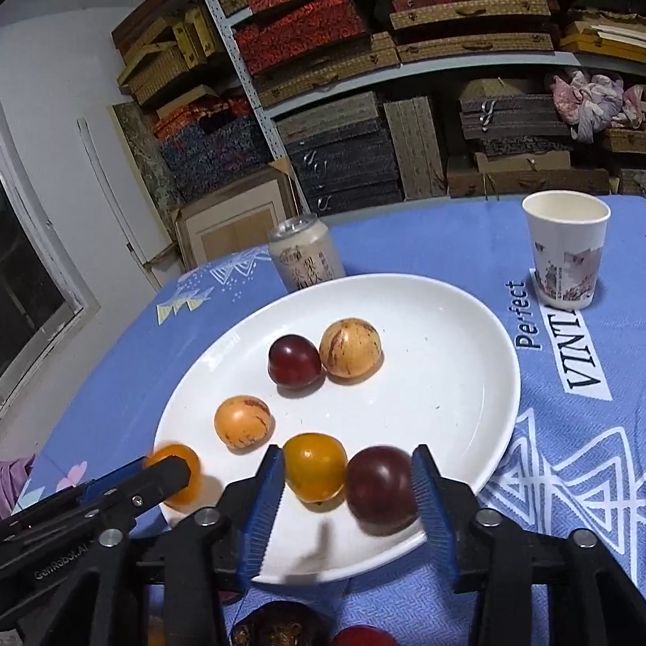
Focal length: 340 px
> In this picture, how far from the camera is the pale round fruit at (352, 341)? Tell me briefly.
Roughly 22.7 cm from the viewpoint.
> Set the gripper width for the pale round fruit at (352, 341): how wide is it? Tell me briefly.
Around 4.3 cm, I'd say.
> Depth to the can at (303, 252), please. Tell me briefly.
It's roughly 30.2 cm from the lens.
> Say how far the can at (303, 252) is from the pale round fruit at (352, 341). Tell me briefly.
Looks like 12.6 cm.
